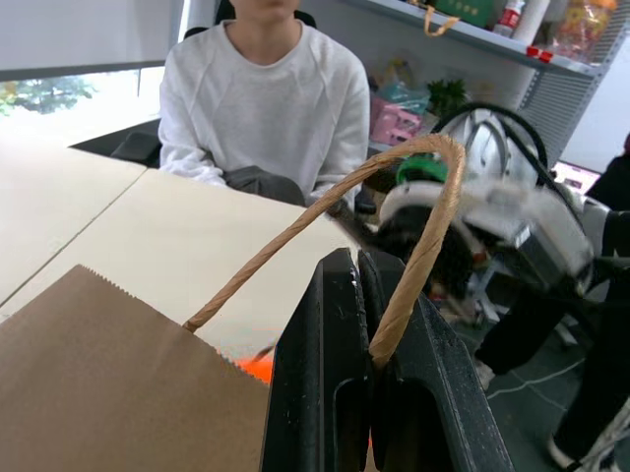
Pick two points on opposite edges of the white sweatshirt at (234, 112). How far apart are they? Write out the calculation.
True size: about 46.7 cm
Edges: (161, 110), (369, 117)
Apparent size = sqrt((369 - 161)^2 + (117 - 110)^2) = 208 px
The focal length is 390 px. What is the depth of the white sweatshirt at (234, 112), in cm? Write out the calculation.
Distance from the camera = focal length * true size / apparent size = 390 * 46.7 / 208 = 87.6 cm
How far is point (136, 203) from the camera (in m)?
0.53
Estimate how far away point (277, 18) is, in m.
0.72
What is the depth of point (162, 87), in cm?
86.7
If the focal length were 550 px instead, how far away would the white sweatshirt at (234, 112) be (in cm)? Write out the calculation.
Distance from the camera = focal length * true size / apparent size = 550 * 46.7 / 208 = 123.5 cm
